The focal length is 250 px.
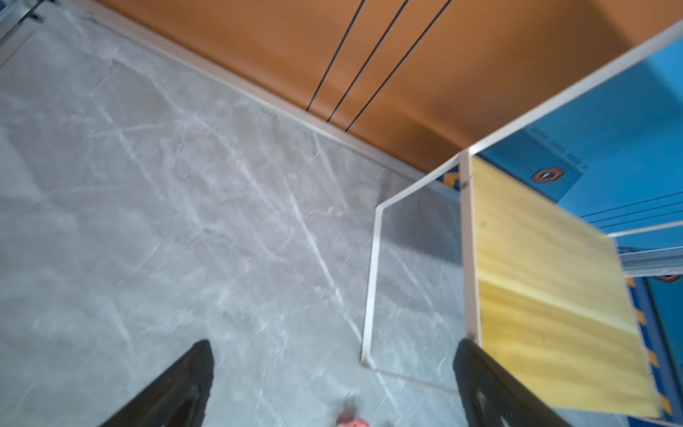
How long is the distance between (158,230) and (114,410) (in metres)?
0.145

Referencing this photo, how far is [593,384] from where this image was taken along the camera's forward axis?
243 mm

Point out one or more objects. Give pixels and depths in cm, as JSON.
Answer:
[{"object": "shelf board", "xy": [547, 282], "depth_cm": 25.5}]

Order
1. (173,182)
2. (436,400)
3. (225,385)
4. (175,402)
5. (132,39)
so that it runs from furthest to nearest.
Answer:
(436,400) > (132,39) > (173,182) > (225,385) > (175,402)

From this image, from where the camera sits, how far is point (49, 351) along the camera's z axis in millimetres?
195

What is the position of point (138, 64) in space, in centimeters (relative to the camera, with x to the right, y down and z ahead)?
(-23.7, -16.3, 28.4)

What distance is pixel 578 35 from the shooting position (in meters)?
0.257

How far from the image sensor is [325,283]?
1.041ft

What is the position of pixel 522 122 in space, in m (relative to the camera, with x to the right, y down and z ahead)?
(0.153, -0.072, 0.215)

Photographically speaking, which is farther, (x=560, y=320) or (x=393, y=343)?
(x=393, y=343)

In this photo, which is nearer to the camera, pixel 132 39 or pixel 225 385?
pixel 225 385

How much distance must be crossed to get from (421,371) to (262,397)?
8.43 inches

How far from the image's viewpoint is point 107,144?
0.817ft

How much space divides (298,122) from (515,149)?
346 millimetres

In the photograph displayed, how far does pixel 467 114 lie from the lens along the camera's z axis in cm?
36.1

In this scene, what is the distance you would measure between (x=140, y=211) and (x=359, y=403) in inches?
12.32

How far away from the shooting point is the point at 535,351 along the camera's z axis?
0.218 m

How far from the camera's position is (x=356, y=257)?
1.145 feet
